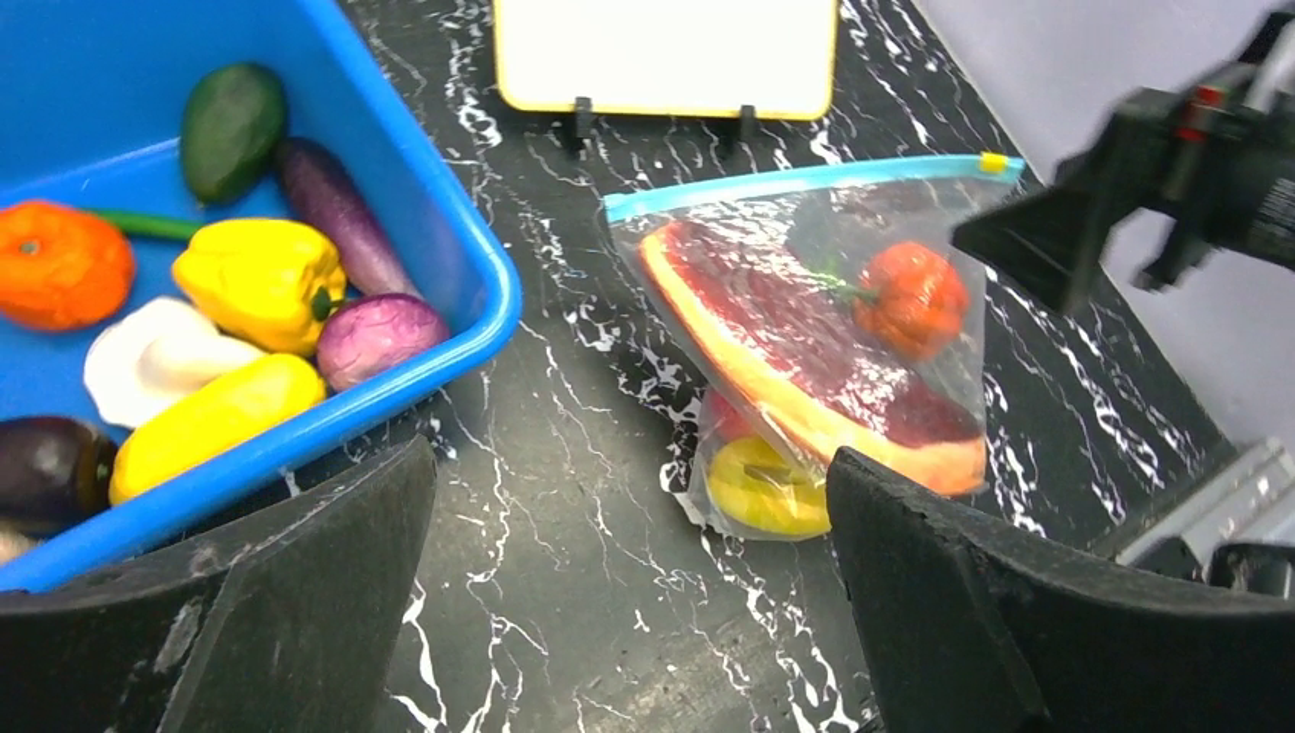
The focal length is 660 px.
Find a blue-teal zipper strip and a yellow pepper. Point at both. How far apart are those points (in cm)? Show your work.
Blue-teal zipper strip: pixel (929, 167), depth ≈ 41.9 cm
Yellow pepper: pixel (258, 274), depth ≈ 36.6 cm
Difference in the image plane ≈ 40.5 cm
Depth difference = 41.9 - 36.6 = 5.3 cm
Total distance = √(difference in the image plane² + depth difference²) = √(40.5² + 5.3²) = 40.8 cm
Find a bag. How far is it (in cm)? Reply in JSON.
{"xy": [816, 293], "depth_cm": 41.6}
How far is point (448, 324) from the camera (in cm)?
40.7
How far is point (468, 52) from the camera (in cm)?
54.6
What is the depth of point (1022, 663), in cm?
7.1
